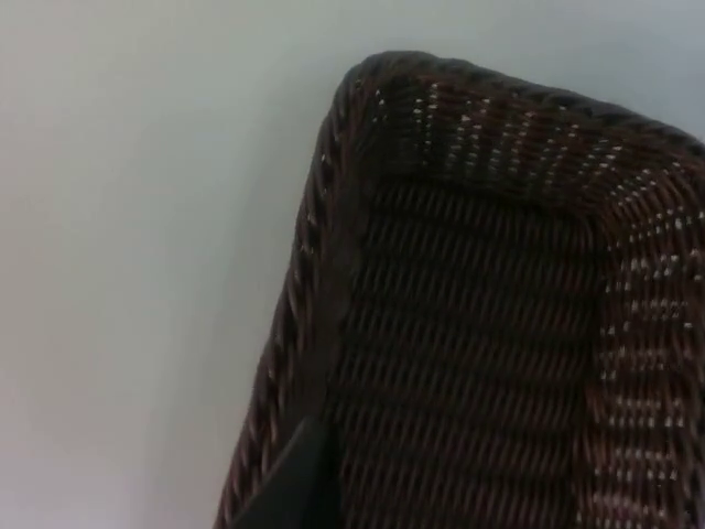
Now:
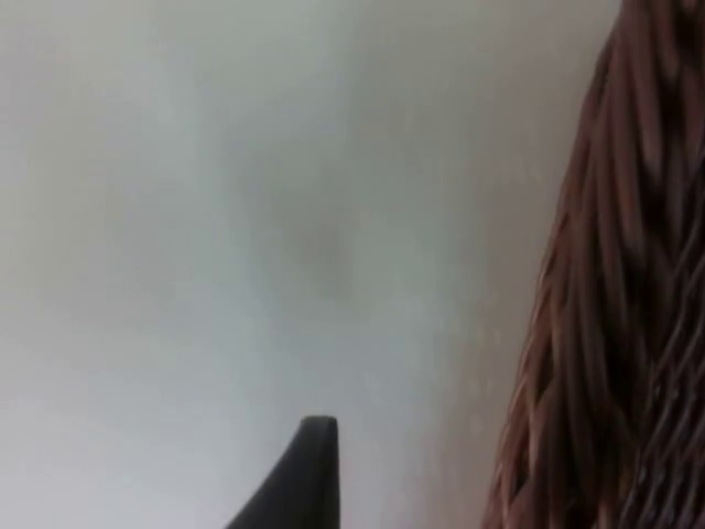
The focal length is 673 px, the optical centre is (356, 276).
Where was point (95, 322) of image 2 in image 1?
[113, 287]
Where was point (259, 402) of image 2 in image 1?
[185, 339]
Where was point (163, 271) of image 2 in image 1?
[150, 268]
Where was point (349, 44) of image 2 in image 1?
[251, 181]
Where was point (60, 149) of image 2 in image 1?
[115, 210]
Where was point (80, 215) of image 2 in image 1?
[118, 239]
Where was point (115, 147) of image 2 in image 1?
[139, 212]
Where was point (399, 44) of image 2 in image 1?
[273, 183]
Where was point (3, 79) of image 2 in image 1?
[98, 181]
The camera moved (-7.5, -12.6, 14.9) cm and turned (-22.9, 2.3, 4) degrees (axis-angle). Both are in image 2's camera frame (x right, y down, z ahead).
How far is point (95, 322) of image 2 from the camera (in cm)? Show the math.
Match in image 1: (113, 287)
Lens distortion: small
With the camera's turn undone = (113, 287) rotated by (22.9, -2.3, -4) degrees = (54, 23)
Shift in y = 23 − 322 = -299 px
Pixels from centre = 23 − 276 = -253 px
Depth = (focal length × move down − pixels from centre × move ahead) / shift = (673 × (-12.6) − (-253) × 14.9) / (-299) = (-8479.8 − (-3769.7)) / (-299) = -4710.1 / (-299) = 15.8 cm
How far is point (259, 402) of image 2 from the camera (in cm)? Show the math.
Match in image 1: (185, 339)
Lens distortion: small
With the camera's turn undone = (185, 339) rotated by (22.9, -2.3, -4) degrees = (143, 76)
Shift in y = 76 − 402 = -326 px
Pixels from centre = 76 − 276 = -200 px
Depth = (focal length × move down − pixels from centre × move ahead) / shift = (673 × (-12.6) − (-200) × 14.9) / (-326) = (-8479.8 − (-2980)) / (-326) = -5499.8 / (-326) = 16.9 cm
